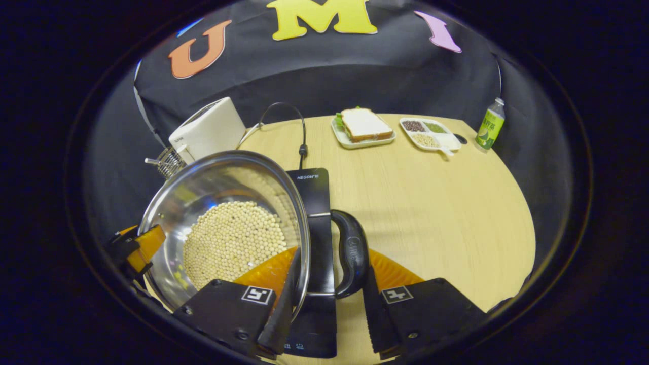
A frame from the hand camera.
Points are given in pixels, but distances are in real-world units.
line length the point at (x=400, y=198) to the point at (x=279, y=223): 21.0 centimetres
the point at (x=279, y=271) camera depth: 9.6 centimetres
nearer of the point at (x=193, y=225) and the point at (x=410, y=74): the point at (x=193, y=225)
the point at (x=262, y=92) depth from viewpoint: 46.7 centimetres
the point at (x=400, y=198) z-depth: 27.2 centimetres
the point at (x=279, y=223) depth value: 19.0 centimetres
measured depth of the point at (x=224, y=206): 21.4 centimetres
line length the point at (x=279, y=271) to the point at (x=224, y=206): 17.3 centimetres
